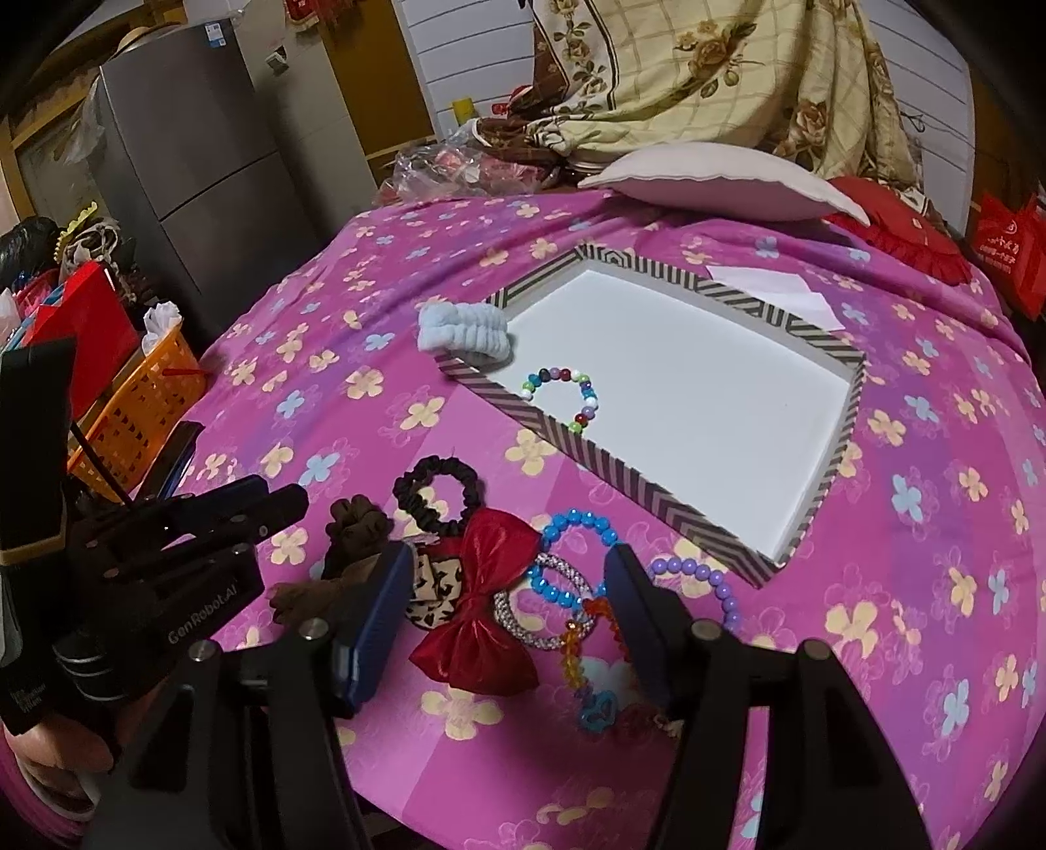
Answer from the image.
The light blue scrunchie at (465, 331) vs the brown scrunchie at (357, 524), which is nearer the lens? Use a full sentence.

Comparing how far the light blue scrunchie at (465, 331) and the brown scrunchie at (357, 524) are from the camera, the nearer is the brown scrunchie.

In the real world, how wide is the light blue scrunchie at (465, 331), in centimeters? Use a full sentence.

Measured across, the light blue scrunchie at (465, 331) comes to 5.2 cm.

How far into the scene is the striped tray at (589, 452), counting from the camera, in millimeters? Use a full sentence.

Seen from the camera, the striped tray at (589, 452) lies at a depth of 247 mm.

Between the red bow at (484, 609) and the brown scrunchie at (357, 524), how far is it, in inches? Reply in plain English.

Straight-line distance, the brown scrunchie at (357, 524) to the red bow at (484, 609): 4.3 in.

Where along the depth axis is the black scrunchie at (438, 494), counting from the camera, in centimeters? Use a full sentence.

The camera sees the black scrunchie at (438, 494) at a depth of 28.8 cm.

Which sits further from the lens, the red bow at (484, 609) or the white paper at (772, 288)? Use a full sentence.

Looking at the white paper at (772, 288) and the red bow at (484, 609), the one further back is the white paper.

